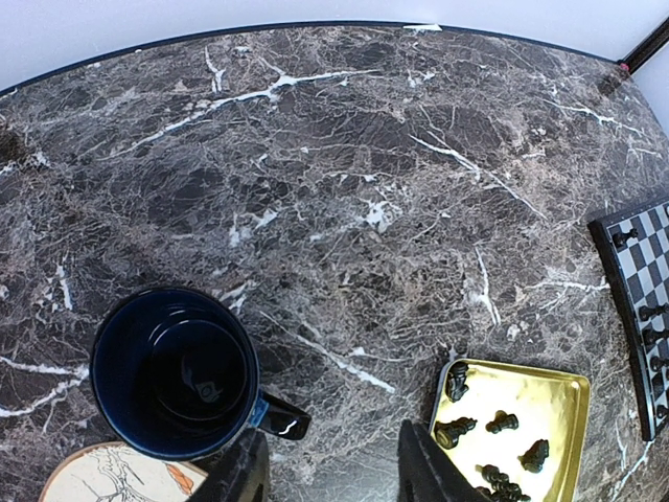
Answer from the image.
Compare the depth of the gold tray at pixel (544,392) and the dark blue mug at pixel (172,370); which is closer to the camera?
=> The dark blue mug sits closer.
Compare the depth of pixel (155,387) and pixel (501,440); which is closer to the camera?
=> Pixel (155,387) sits closer.
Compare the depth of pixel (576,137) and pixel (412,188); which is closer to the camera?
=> Pixel (412,188) sits closer.
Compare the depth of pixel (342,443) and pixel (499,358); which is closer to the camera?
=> Pixel (342,443) sits closer.
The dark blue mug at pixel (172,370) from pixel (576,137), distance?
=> Just about 0.528 metres.
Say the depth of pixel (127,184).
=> It's roughly 0.268 metres from the lens.
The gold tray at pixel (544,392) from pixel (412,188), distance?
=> Just about 0.226 metres.
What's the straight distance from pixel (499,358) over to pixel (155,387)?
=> It's about 0.274 metres.
